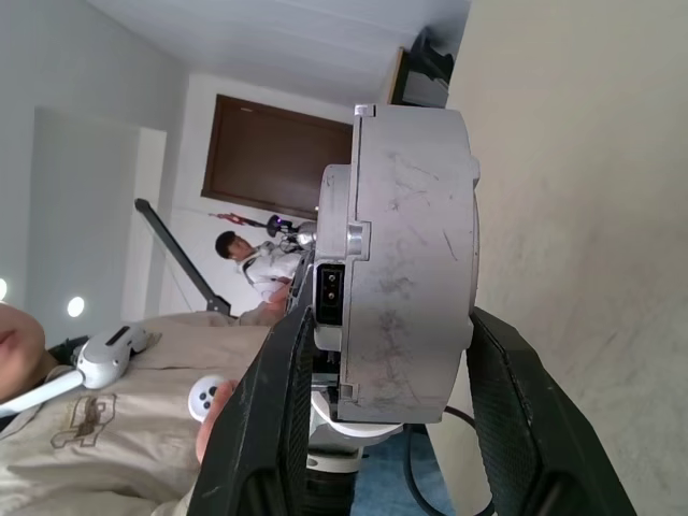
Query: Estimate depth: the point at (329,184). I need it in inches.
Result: 4.0
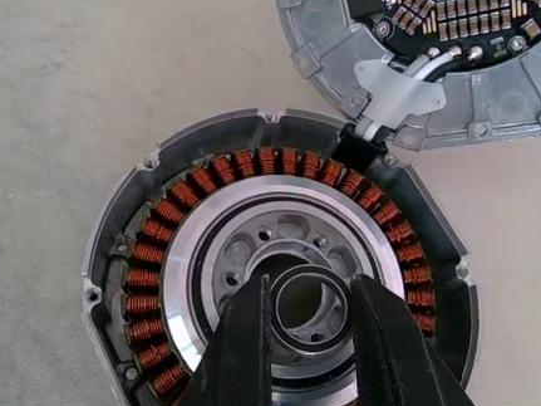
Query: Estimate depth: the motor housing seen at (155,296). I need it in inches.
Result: 4.3
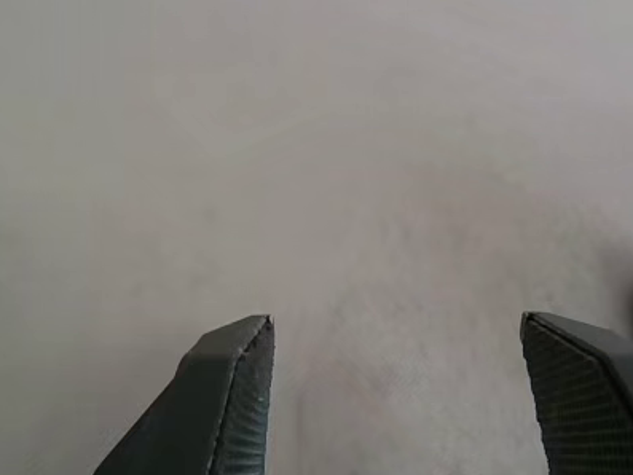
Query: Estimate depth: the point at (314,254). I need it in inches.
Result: 5.6
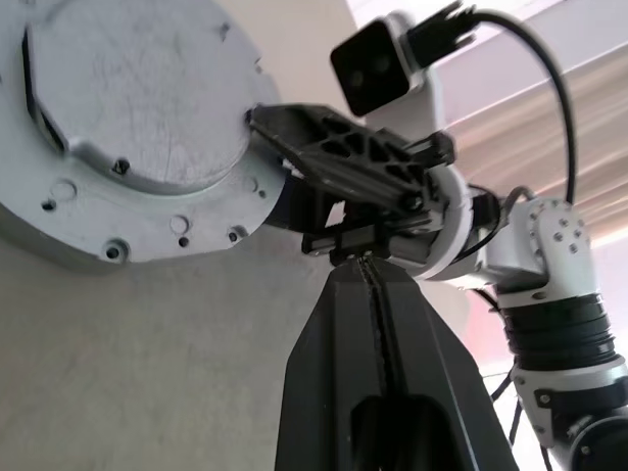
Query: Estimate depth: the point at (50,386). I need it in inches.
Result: 4.6
